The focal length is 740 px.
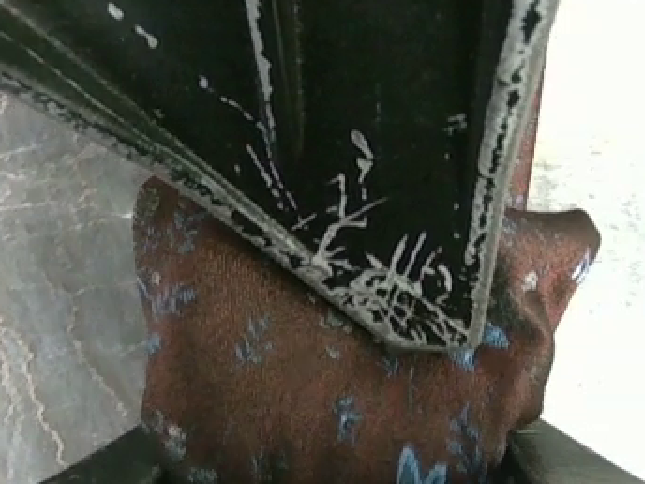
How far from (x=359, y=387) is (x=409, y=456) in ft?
0.036

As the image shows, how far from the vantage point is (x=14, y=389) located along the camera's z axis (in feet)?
0.528

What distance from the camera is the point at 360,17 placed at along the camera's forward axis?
0.068 meters

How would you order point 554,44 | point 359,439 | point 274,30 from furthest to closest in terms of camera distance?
point 554,44
point 359,439
point 274,30

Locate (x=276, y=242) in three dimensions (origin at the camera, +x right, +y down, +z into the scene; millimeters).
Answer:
(-5, 0, 87)

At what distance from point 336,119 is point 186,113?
1.6 centimetres

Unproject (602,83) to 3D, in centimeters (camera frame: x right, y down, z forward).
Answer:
(5.6, -3.2, 14.6)

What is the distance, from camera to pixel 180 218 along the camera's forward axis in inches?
3.78

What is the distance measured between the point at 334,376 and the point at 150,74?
42mm

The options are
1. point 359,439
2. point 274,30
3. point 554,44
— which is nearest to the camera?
point 274,30

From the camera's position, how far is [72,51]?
7.2 cm

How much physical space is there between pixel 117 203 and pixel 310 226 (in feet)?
0.265

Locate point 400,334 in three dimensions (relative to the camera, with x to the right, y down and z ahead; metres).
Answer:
(0.010, 0.012, 0.092)

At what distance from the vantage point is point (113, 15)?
0.070 m

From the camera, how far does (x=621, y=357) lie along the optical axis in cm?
15.2

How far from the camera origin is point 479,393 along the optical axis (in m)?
0.093

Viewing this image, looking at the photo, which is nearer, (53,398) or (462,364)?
(462,364)

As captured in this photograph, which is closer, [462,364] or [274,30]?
[274,30]

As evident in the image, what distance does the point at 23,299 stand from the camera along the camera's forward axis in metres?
0.158

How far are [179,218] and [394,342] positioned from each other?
3.2cm

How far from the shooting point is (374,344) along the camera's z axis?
9.3 centimetres

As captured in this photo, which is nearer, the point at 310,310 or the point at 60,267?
the point at 310,310
